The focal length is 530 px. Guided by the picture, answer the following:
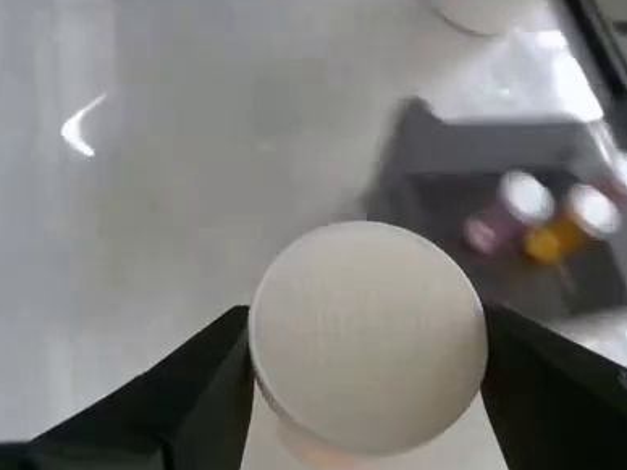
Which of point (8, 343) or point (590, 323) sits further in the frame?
point (590, 323)

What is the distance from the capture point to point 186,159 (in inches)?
13.18

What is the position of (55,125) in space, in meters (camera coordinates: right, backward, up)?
(-0.159, -0.328, 0.068)

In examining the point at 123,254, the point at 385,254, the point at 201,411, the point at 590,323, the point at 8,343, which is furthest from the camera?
the point at 590,323

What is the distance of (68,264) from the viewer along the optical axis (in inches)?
11.59

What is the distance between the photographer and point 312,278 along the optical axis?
9.5cm

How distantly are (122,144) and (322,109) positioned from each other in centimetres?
13.6

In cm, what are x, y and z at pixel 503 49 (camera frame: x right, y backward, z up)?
(15.7, -43.0, 15.4)

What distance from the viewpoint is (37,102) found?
13.06 inches

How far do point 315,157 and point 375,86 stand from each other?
81mm

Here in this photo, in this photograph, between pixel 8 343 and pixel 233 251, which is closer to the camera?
pixel 8 343

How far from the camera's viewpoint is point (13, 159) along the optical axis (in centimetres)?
31.3

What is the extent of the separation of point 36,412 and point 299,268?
22.9 centimetres

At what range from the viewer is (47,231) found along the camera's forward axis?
0.983ft

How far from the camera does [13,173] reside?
310 millimetres

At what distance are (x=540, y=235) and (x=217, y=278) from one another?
0.693 ft

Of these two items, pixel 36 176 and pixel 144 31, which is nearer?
pixel 36 176

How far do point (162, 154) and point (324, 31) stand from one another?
6.35 inches

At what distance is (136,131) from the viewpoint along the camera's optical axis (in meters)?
0.34

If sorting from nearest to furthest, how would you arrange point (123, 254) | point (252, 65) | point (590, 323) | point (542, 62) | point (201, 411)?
point (201, 411) → point (123, 254) → point (590, 323) → point (252, 65) → point (542, 62)

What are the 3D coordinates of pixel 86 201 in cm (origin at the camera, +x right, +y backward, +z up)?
(-13.3, -31.1, 2.0)

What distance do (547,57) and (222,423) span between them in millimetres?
450

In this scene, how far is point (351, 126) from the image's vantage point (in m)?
0.37
